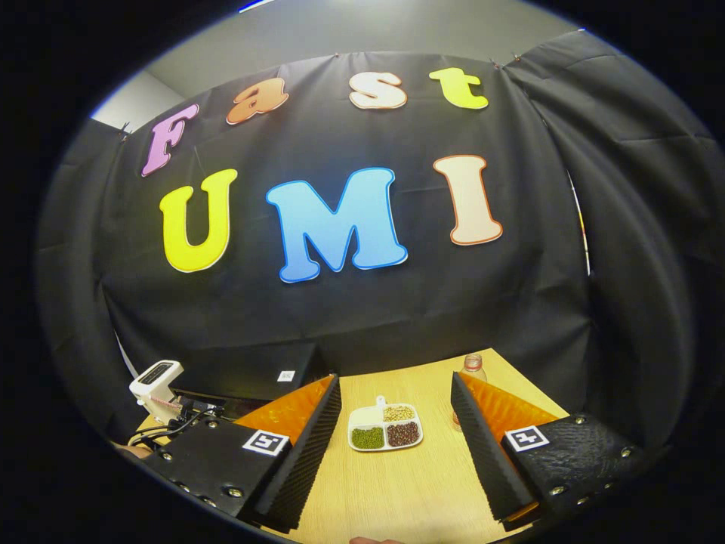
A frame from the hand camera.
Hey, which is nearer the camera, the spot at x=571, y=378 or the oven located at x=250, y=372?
The oven located at x=250, y=372.
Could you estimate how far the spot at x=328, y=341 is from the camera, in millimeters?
668 mm.
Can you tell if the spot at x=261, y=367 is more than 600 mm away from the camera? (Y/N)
N.
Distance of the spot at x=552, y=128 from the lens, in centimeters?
51.0 cm.
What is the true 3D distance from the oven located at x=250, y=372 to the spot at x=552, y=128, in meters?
1.245 m.
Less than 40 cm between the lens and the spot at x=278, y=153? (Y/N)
N.
